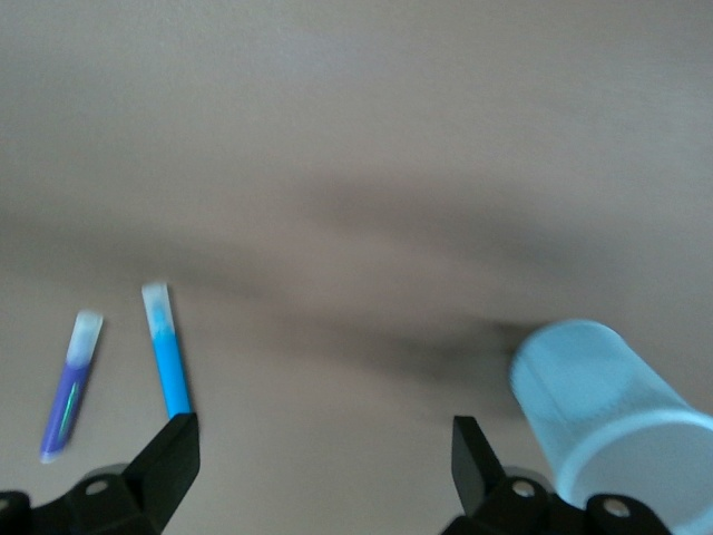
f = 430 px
**Question:** What's the left-right separation from the fingertips to the blue marker near (x=154, y=292) in cm?
**Answer:** Left 12.2 centimetres

**Question:** What planar move lines the claw up with the blue cup, no forward motion in cm?
**Answer:** Right 13.2 centimetres / down 2.1 centimetres

**Question:** which direction should the robot hand go, and how much, to face the purple pen straight on
Measure in cm.
**Answer:** Left 17.1 centimetres / up 0.7 centimetres

**Question:** How far does the hand need to go straight ahead to be even with the blue marker near (x=154, y=292) in cm?
**Answer:** 12.3 centimetres

**Question:** Would moving the gripper 18 centimetres in its pointing direction leave it still before the purple pen? Write 1 for yes and 0 for no.
**Answer:** 0

